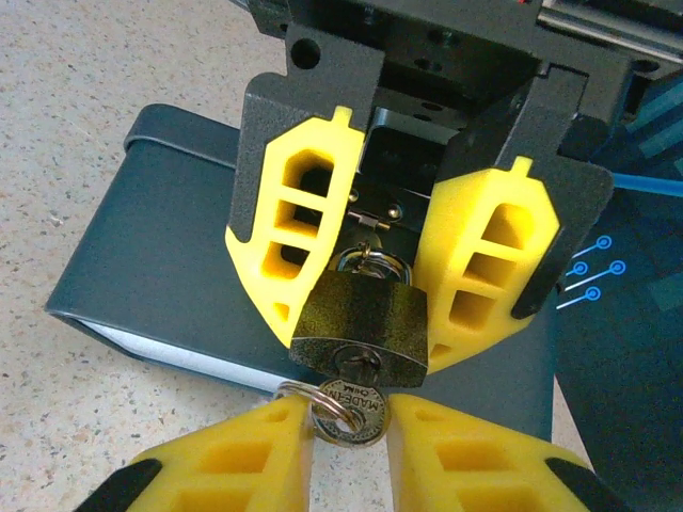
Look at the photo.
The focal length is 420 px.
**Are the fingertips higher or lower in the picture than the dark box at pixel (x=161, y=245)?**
In the picture, the fingertips appear lower than the dark box at pixel (x=161, y=245).

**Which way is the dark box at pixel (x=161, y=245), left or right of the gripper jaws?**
For the dark box at pixel (x=161, y=245), it's left.

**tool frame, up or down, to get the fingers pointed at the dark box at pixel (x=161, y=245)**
It's up.

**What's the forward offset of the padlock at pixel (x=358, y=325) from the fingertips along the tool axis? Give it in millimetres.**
Close to 9 mm.

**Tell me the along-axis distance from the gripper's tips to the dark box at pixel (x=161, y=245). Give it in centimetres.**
4.6 cm forward.

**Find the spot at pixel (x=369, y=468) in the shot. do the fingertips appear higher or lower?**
In the shot, the fingertips appear higher than the spot at pixel (x=369, y=468).

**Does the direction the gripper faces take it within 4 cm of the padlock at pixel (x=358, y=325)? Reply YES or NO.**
YES

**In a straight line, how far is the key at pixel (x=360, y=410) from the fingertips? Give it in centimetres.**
Something like 0.5 cm.

